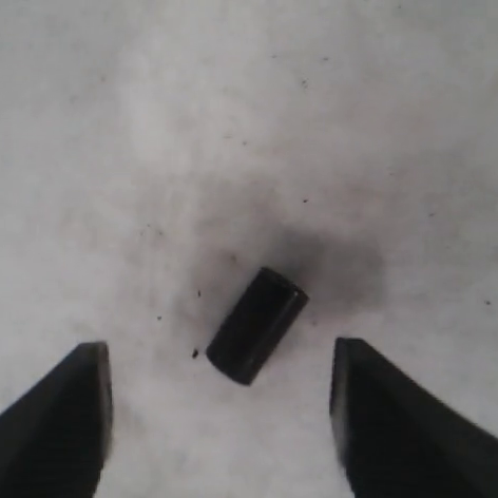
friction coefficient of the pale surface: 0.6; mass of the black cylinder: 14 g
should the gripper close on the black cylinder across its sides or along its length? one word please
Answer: sides
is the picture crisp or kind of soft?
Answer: kind of soft and grainy
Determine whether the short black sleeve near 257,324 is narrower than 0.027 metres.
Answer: Yes
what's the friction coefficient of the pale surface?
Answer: the pale surface has a friction coefficient of 0.6.
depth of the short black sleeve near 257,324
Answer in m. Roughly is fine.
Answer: Around 0.15 metres
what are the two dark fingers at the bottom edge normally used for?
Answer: gripping and picking things up
